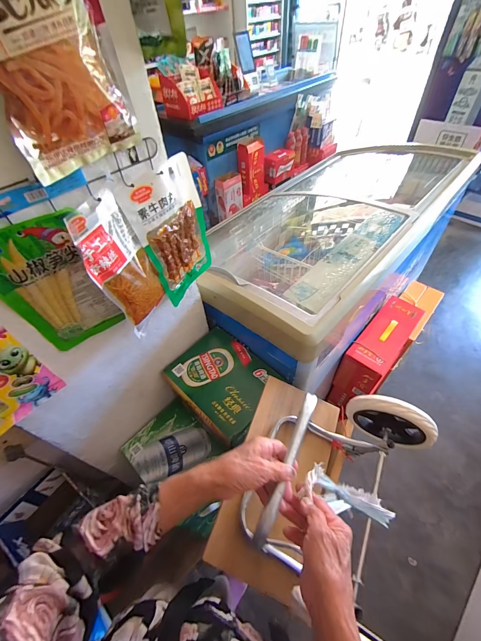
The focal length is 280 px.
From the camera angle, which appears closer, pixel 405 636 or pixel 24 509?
pixel 24 509

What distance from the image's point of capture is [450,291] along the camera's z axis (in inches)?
76.54

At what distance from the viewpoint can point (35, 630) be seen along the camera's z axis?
0.23 m

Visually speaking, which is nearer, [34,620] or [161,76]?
[34,620]

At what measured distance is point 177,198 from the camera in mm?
536

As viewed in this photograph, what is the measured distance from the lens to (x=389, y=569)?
1030 mm

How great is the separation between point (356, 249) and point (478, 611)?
1216mm

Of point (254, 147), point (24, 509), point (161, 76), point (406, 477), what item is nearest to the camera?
point (24, 509)

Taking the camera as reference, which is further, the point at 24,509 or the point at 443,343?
the point at 443,343

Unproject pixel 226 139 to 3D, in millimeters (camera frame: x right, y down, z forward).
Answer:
(-117, -1466, 2263)

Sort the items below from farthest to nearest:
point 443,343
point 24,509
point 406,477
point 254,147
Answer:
1. point 254,147
2. point 443,343
3. point 406,477
4. point 24,509

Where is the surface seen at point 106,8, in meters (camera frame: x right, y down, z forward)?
(-0.158, -0.367, 0.328)

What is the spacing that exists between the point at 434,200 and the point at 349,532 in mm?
1020

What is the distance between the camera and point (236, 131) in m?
2.28

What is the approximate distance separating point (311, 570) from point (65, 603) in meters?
0.25

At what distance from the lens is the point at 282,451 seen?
1.312ft

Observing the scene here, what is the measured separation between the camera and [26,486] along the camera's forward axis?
77.8 centimetres

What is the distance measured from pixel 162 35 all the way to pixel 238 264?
86.4 centimetres

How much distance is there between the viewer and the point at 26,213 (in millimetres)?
390

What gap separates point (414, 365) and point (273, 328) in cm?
118.3

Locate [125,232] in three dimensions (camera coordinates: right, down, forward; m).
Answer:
(-0.195, -0.149, 0.475)

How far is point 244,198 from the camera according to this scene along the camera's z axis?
2610 mm

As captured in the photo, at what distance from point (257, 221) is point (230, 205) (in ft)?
4.99
